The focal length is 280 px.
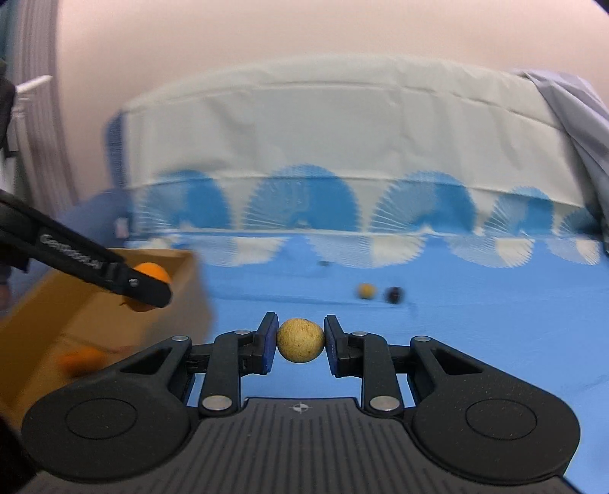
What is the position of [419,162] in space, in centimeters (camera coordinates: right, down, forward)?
(26.5, -20.8, 58.3)

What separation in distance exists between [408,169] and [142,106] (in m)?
0.702

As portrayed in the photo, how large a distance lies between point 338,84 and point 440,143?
0.264 meters

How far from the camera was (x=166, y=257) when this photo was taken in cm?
40.2

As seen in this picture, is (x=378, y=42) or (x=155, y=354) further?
(x=378, y=42)

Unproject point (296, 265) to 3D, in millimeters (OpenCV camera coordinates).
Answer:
(-11, 22, 562)

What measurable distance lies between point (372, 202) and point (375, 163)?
90 millimetres

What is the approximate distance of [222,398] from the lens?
0.059 meters

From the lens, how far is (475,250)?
551 millimetres

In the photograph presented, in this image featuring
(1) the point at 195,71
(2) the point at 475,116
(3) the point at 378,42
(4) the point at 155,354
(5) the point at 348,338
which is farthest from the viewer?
(1) the point at 195,71

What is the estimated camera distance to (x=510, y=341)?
1.090 ft

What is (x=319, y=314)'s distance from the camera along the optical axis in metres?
0.444

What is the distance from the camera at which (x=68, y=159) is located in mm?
833

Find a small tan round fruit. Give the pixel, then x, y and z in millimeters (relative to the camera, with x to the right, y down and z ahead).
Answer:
[301,339], at (0, 37, 121)

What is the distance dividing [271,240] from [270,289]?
0.540 feet

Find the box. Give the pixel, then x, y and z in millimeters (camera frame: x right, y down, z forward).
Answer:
(95,315), at (-375, 113, 410)

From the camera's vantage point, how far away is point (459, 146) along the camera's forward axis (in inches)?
21.82

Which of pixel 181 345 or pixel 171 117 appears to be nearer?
pixel 181 345

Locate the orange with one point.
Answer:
(152, 272)

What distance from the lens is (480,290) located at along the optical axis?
444 mm
